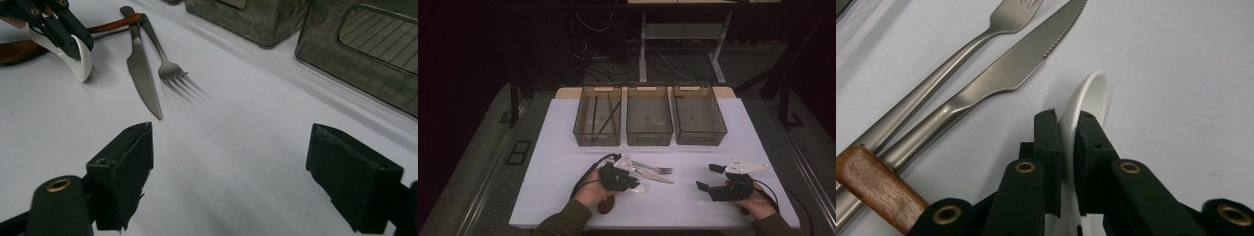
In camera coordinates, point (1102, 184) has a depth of 76 mm.
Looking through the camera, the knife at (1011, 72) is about 134 mm away.
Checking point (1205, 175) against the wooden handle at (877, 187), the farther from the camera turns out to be point (1205, 175).
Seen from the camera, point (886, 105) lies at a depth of 124 mm.
